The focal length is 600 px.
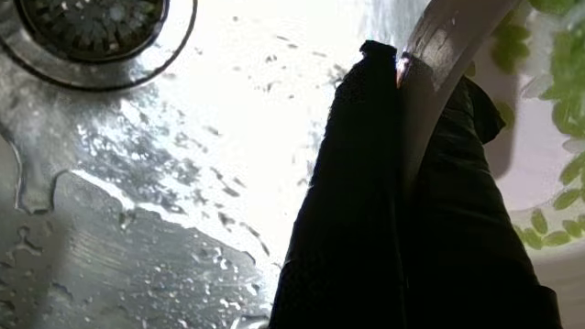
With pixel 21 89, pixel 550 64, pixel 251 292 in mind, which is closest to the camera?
pixel 550 64

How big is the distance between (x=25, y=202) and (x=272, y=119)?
0.533 feet

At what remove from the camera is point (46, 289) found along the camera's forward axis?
0.418 meters

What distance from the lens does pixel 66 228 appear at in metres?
0.401

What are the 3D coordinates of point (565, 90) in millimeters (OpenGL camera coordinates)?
(67, 18, -142)

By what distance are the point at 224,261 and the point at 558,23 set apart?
33.3 centimetres

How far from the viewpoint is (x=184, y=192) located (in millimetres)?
405

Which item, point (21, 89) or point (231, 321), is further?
point (231, 321)

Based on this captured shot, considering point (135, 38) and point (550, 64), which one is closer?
point (550, 64)

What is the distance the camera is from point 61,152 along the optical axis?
378 millimetres

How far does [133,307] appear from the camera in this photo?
43.5 centimetres

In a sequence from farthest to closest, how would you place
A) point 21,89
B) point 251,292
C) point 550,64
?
point 251,292 → point 21,89 → point 550,64

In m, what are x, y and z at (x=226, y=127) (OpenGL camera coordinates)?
(-0.043, 0.024, -0.390)

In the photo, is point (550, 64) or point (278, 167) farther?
point (278, 167)

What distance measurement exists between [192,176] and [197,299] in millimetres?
96

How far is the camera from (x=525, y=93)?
14.4 centimetres

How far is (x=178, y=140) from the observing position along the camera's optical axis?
389mm

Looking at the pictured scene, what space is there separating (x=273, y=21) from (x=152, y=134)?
10.4 cm

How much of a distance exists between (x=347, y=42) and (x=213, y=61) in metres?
0.085

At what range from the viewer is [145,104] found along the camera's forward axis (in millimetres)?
374

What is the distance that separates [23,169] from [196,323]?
163mm

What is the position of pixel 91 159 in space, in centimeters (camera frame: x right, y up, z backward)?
(-12.5, 0.4, -38.4)

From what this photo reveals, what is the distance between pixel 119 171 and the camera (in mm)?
391
